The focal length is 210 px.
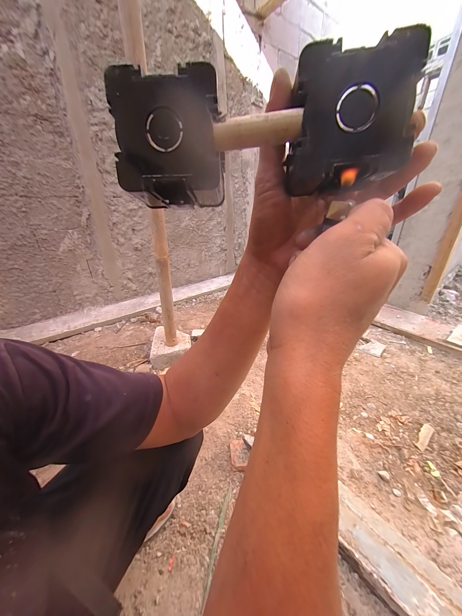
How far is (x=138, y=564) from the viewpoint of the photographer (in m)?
0.45

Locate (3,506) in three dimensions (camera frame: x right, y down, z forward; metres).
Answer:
(-0.187, 0.163, 0.172)

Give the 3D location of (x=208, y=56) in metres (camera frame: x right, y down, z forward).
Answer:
(-0.147, -1.613, 1.342)

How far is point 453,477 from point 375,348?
1.988 feet

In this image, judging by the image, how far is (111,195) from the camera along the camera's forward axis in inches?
56.16

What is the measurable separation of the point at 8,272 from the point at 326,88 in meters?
1.83

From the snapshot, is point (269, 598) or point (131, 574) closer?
point (269, 598)

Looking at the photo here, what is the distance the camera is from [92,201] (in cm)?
140.2

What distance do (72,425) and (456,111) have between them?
1807mm

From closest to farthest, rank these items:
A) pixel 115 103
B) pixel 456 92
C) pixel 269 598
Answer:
pixel 269 598
pixel 115 103
pixel 456 92

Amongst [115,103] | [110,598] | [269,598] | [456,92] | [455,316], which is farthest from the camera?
[455,316]

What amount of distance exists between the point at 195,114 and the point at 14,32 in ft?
6.28

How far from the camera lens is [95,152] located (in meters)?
1.35

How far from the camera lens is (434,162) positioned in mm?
1124

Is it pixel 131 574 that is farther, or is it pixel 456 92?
pixel 456 92

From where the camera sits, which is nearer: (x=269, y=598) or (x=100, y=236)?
(x=269, y=598)

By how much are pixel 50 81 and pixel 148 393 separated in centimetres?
181.3

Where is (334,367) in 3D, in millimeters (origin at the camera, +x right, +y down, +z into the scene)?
(52, 30, 105)

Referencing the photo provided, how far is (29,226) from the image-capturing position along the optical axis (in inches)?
50.61

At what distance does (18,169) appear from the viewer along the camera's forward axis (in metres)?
1.20

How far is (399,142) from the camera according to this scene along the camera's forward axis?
0.12m

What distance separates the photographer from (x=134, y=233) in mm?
1595

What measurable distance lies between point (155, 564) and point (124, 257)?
1656 mm
